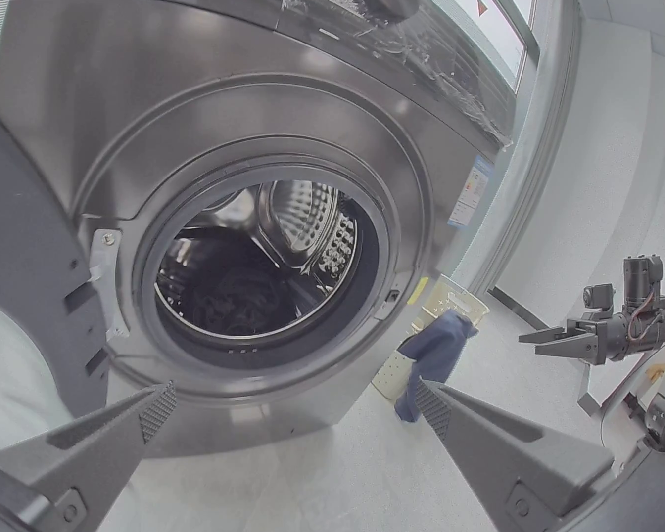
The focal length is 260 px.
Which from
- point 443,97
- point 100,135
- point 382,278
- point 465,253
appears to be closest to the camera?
point 100,135

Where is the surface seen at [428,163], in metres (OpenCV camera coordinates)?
(0.117, -0.121, 0.289)

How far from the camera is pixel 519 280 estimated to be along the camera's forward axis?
2088 mm

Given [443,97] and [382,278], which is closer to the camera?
[443,97]

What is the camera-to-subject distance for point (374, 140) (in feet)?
0.804

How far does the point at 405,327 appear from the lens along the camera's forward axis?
0.487 metres

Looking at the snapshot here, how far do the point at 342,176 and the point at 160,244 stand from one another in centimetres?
18.5

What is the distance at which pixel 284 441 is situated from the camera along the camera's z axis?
22.05 inches

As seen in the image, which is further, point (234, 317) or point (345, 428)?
point (345, 428)

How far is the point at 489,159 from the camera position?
1.132 feet

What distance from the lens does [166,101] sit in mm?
138

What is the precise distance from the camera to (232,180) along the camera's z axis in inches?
7.72

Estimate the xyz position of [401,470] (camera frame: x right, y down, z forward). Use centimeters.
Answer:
(20.5, 55.6, 59.0)

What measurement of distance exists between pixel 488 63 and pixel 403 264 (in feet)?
1.010

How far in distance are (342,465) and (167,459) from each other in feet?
1.358

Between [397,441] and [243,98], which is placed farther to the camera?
[397,441]

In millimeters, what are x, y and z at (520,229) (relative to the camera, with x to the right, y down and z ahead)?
(1567, -281, 1894)

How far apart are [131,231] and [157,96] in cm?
11.5

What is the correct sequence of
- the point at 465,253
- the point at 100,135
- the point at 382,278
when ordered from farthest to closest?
the point at 465,253 → the point at 382,278 → the point at 100,135

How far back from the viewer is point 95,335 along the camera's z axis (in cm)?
15.6

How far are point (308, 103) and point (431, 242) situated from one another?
268 mm

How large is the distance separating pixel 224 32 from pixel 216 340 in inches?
15.37

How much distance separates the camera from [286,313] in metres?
0.469
